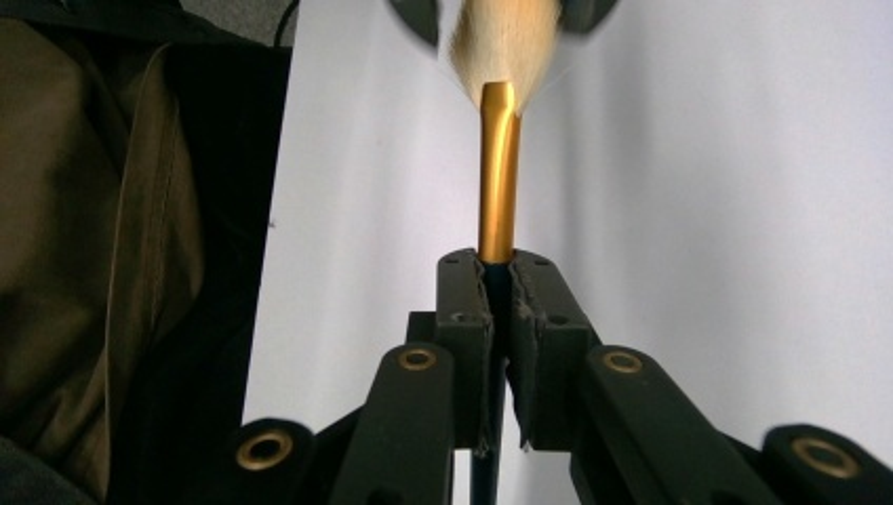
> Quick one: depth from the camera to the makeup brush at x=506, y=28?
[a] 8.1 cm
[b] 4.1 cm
a
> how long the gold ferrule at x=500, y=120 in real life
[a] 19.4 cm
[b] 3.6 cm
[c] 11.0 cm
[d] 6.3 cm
b
